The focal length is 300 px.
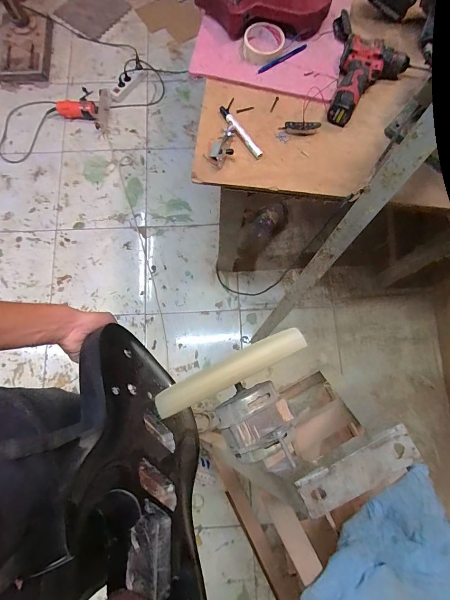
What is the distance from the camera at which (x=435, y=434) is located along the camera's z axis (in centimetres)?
121.7

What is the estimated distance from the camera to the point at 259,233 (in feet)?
4.414

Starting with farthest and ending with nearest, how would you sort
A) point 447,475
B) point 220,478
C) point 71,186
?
point 71,186 > point 447,475 > point 220,478

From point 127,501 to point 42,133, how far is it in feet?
5.444

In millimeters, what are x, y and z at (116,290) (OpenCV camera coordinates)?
(-463, -42, 1299)

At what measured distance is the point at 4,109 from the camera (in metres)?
1.466

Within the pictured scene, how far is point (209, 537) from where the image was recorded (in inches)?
42.86

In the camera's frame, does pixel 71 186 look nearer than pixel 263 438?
No

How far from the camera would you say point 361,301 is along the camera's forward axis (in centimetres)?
131.2

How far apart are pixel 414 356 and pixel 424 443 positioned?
1.073 feet

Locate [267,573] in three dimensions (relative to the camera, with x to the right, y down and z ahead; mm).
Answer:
(134, 869, 969)

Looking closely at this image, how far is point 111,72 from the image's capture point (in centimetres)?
152.4

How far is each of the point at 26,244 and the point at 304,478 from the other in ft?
4.697

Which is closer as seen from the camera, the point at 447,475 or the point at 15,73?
the point at 447,475

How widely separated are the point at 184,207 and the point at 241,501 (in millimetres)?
1195

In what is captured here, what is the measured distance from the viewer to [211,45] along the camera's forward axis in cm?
68.1

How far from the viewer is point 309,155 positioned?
635 mm

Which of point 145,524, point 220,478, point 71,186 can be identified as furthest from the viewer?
point 71,186

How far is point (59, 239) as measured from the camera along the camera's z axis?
1340mm

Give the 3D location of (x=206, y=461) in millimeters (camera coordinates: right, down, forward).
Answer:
(-67, 587, 1108)

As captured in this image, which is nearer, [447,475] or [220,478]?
[220,478]

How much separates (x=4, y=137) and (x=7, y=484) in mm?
1645

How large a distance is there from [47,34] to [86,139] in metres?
0.561
